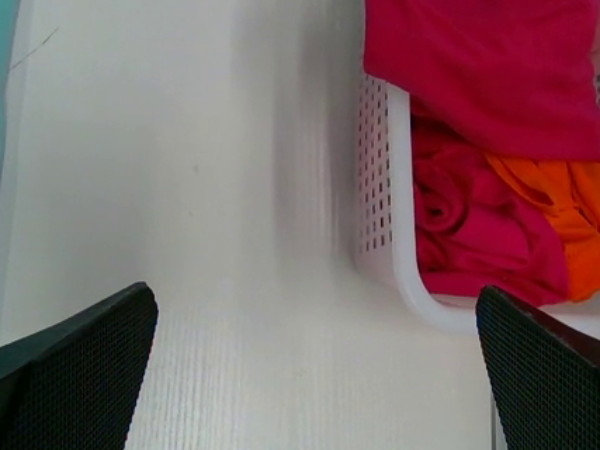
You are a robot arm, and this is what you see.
How far does the basket at (375, 196) lie from the point of view of this shot in millimetres? Answer in JSON.
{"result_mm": 326}

Where along the depth axis is point (85, 228), counting from the camera in millimetres? Answer in JSON.
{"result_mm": 310}

Compared with point (277, 198), is point (411, 239) farther from the camera? Answer in JSON.
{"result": false}

Could you figure out which of point (541, 73) and point (329, 305) is farther away? Answer in JSON.
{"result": "point (329, 305)"}

what's the real distance the basket at (375, 196) to point (541, 73)
In millimetres, please. Answer in JSON.
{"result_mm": 112}

Quick one: depth of point (100, 4) in millimetres? Answer in JSON.
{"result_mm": 334}

Point (381, 259) to point (100, 4), how far in millimetres? Answer in JSON.
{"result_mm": 225}

